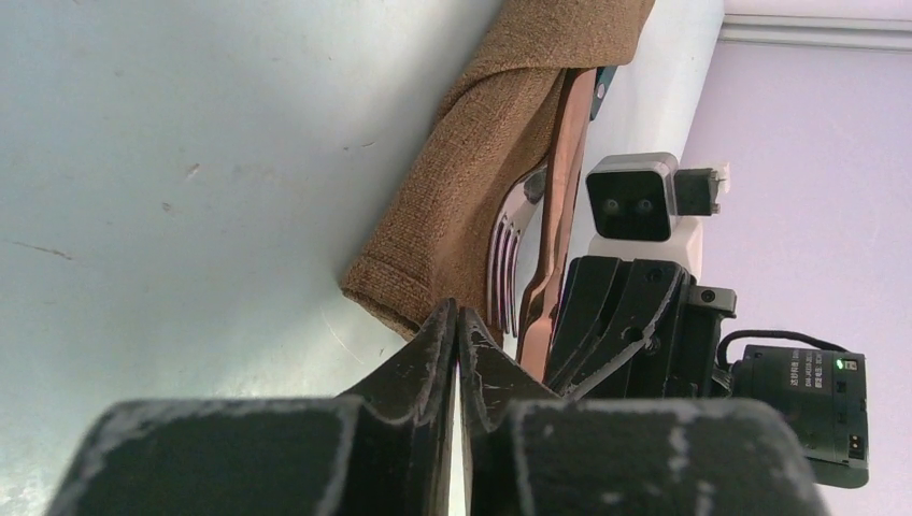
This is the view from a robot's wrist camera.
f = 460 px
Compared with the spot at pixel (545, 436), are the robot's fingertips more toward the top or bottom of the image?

Top

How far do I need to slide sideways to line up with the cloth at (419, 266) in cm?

0.9 centimeters to the left

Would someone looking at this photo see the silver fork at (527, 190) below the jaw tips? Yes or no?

No

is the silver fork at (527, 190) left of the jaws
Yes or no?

No

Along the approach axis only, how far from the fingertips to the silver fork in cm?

Roughly 6.2 centimeters

